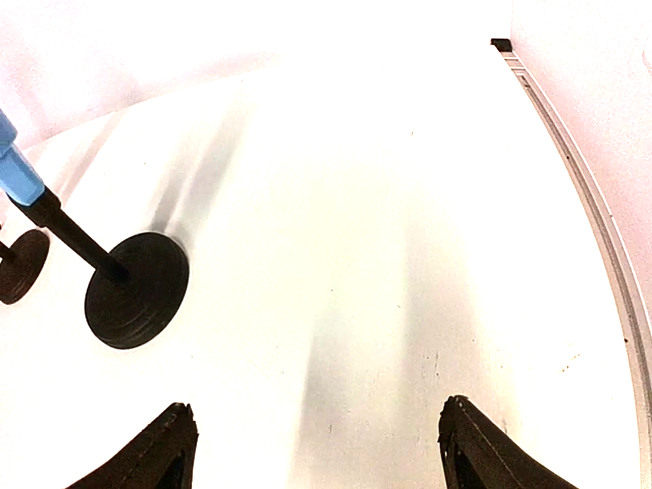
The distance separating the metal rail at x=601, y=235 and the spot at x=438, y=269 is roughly 14.3cm.
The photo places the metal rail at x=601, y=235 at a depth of 21.2cm.
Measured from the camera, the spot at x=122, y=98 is 54.9cm away.
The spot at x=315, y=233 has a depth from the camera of 27.0cm.
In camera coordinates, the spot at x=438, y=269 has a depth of 22.9cm.
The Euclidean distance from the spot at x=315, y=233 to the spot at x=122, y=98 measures 53.2cm.
